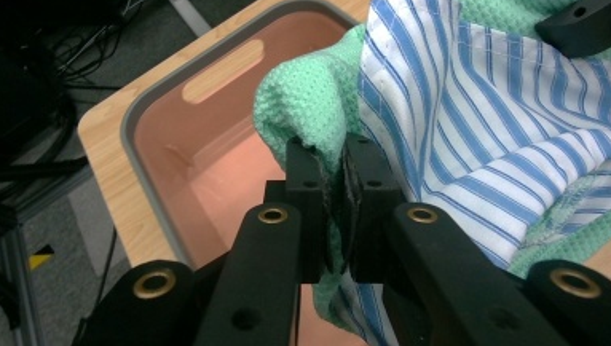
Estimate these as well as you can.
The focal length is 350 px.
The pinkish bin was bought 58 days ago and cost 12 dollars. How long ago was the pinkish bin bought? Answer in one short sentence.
The bin was bought 58 days ago.
Which is further off, point (19, 32) or point (594, 125)? Tell me briefly.
I'd go with point (19, 32).
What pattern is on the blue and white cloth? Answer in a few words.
Blue stripes on white
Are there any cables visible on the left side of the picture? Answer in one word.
Yes
Give me the range from the camera to point (198, 102). [cm] No need to be exact. Tell me briefly.
It's about 30 centimetres away.
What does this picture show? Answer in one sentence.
A black gripper is pinching a green textured cloth, with a striped cloth beside it, over a pinkish bin on a wooden surface.
Tell me which of point (27, 70) and the blue-and-white striped cloth at (476, 126) is more distant from the lens. Tell me briefly.
point (27, 70)
Check which of point (51, 109) and point (544, 230) is farther from the camera. Tell me briefly.
I'd go with point (51, 109).
